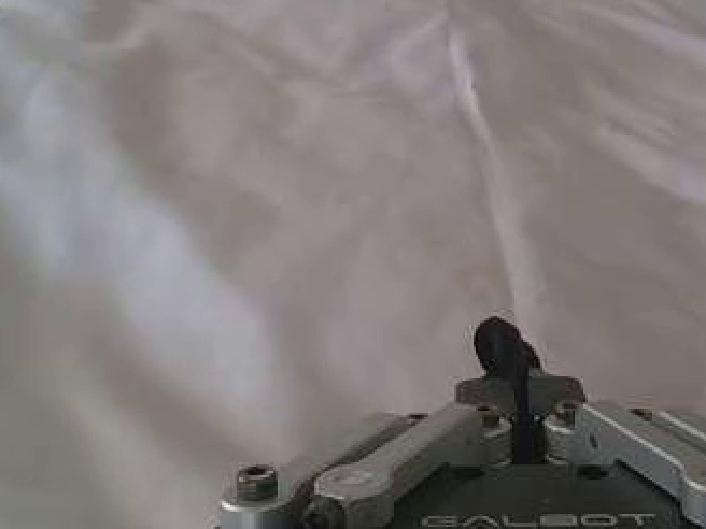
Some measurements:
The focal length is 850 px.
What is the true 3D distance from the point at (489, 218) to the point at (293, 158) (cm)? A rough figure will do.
approx. 9 cm

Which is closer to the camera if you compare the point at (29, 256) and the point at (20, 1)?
the point at (29, 256)

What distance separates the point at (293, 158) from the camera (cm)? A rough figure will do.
approx. 38 cm

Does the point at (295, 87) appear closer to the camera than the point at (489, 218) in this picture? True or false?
false

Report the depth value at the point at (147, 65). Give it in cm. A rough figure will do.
approx. 46 cm

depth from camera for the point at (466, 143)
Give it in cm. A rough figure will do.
approx. 42 cm

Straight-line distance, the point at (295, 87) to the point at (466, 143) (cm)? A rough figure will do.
approx. 11 cm

